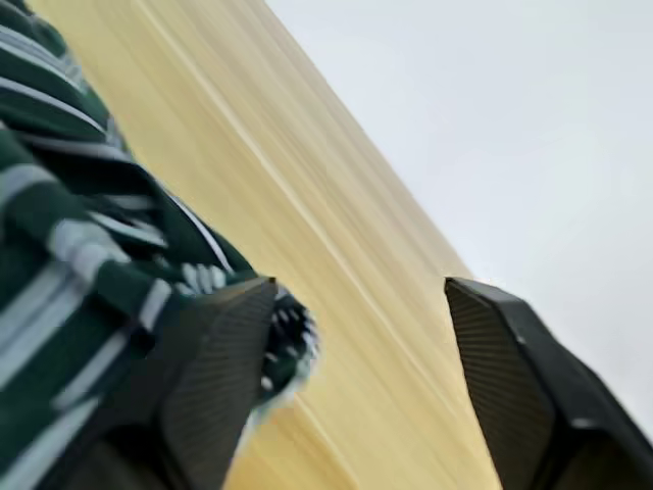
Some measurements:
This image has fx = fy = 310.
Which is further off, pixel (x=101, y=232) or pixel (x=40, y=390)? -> Looks like pixel (x=101, y=232).
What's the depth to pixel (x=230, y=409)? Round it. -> Pixel (x=230, y=409) sits about 3 inches away.
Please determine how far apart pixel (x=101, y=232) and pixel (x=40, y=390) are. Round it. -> Close to 2 inches.
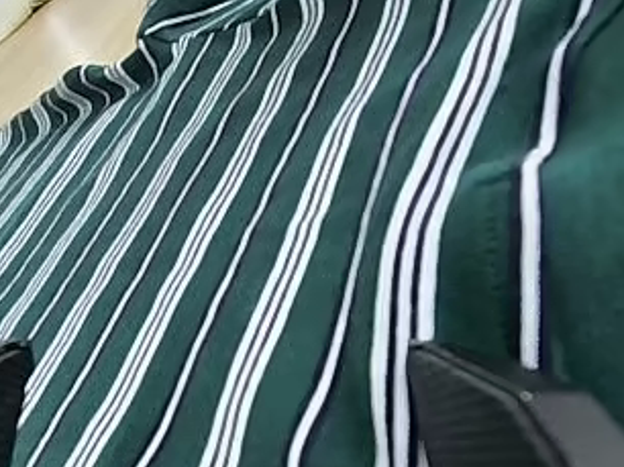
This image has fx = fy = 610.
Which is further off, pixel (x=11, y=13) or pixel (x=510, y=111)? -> Looks like pixel (x=11, y=13).
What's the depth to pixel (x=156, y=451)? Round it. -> Pixel (x=156, y=451) sits about 5 inches away.
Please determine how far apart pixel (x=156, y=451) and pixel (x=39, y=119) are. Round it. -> Close to 12 inches.
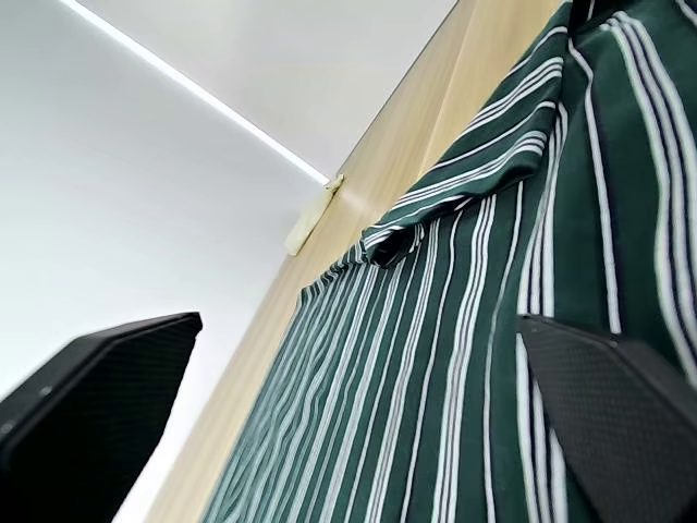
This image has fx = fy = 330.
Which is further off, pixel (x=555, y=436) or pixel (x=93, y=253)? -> Looks like pixel (x=93, y=253).
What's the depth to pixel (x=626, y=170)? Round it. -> Pixel (x=626, y=170) sits about 4 inches away.
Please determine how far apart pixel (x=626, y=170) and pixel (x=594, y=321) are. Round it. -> Close to 2 inches.
